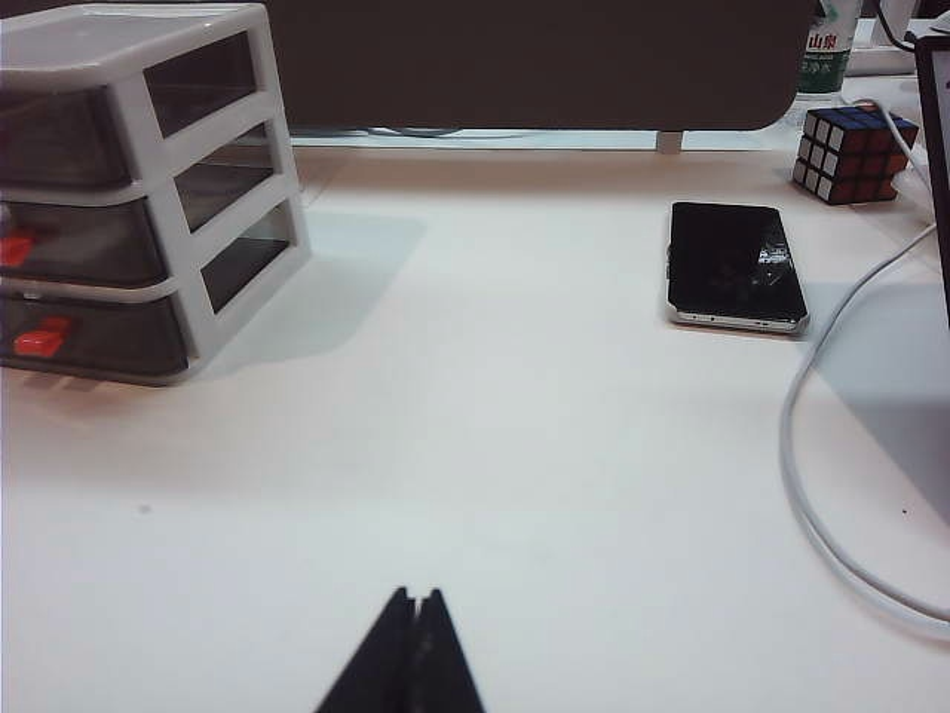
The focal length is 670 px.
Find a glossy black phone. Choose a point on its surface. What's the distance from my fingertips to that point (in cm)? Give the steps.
Where the fingertips would meet: pixel (420, 617), depth ≈ 9.6 cm
Glossy black phone: pixel (735, 265), depth ≈ 43.0 cm
Ahead = object depth − fingertip depth = 43.0 − 9.6 = 33.4 cm
Right of the fingertips ≈ 16.9 cm
Down from the fingertips ≈ -9.4 cm
Total distance = √(ahead² + right² + down²) = √(33.4² + 16.9² + (-9.4)²) = 38.6 cm
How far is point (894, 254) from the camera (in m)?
0.454
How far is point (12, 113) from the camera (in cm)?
28.5
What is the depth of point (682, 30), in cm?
56.2
